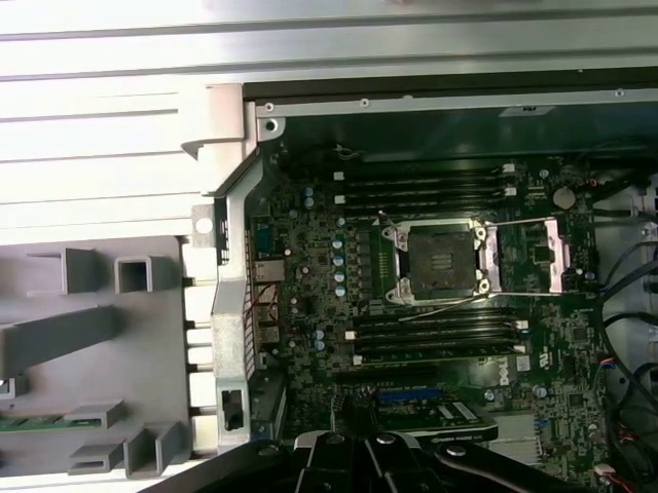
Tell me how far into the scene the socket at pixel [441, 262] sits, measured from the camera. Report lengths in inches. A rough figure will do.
about 14 inches
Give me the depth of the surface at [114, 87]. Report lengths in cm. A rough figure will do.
about 38 centimeters
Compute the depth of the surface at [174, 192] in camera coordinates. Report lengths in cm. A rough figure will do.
about 38 centimeters
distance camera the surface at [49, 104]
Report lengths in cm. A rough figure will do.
about 38 centimeters
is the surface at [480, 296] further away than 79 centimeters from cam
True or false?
false
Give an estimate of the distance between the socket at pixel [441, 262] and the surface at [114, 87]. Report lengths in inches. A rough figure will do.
about 13 inches
